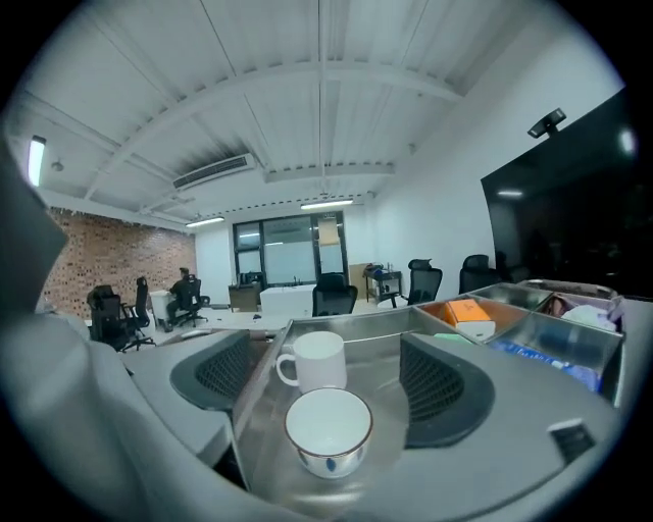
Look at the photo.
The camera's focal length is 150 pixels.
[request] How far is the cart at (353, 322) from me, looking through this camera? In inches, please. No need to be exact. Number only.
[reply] 15
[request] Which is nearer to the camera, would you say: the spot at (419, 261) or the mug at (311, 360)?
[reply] mug at (311, 360)
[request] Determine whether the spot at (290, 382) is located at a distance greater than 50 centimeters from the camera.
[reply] nope
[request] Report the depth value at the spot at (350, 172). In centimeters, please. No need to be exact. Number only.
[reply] 258
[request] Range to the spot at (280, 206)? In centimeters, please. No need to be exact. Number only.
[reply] 426
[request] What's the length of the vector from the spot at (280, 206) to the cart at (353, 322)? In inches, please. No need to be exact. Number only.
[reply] 174
